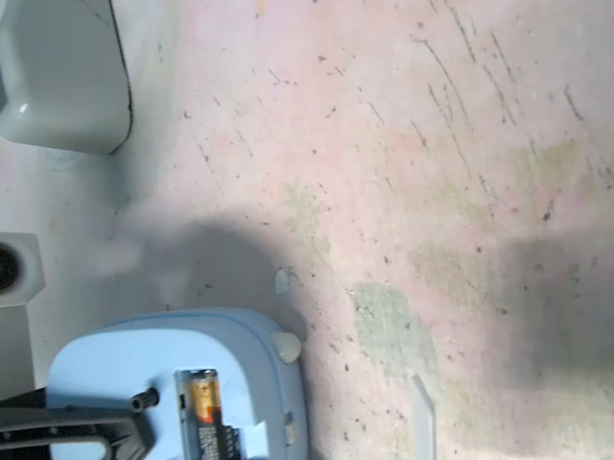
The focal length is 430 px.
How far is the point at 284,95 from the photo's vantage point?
0.631 feet

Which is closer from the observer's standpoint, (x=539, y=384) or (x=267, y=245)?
(x=539, y=384)

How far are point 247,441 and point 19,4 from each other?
23.6 cm

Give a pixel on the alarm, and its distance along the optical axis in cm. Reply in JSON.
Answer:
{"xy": [100, 372], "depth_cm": 18.7}

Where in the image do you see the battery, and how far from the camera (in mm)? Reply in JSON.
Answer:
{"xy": [210, 446], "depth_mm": 169}

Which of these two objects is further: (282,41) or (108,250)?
(108,250)

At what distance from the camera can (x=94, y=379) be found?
0.189 metres

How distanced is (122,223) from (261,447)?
19.7 cm

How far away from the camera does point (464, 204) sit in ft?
0.428

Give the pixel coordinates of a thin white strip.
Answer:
(426, 441)

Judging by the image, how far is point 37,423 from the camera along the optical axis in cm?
18.7

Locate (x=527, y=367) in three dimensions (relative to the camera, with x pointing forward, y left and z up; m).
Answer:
(0.116, -0.066, -0.038)

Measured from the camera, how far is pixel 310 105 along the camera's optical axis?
18.1 centimetres

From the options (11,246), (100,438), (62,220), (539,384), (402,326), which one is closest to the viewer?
(539,384)

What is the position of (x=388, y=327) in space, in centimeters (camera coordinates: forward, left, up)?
(15.7, -3.1, -3.4)

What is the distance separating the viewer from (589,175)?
0.332 feet

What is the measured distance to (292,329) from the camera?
199 millimetres

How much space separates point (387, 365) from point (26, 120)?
222 mm

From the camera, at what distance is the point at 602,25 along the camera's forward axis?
98 millimetres

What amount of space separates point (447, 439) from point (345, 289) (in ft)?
0.214
